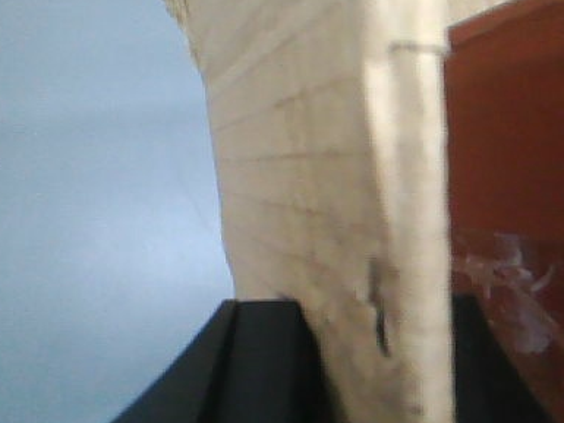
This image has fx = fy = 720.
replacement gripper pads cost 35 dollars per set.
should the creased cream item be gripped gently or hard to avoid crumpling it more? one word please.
gently

Depth to the point at [309, 37], please. Give it in cm. Leave out the unit.
9.8

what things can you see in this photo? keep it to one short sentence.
there's a creased cream-coloured item, a pale blue surface, something reddish-brown on the right and dark shapes at the bottom.

Out of point [315, 157] and point [425, 133], which one is the farther away?
point [315, 157]

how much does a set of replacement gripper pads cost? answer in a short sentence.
a set of replacement gripper pads costs 35 dollars.

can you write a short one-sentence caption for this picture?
a blurry close-up of a creased cream item against a pale blue surface.

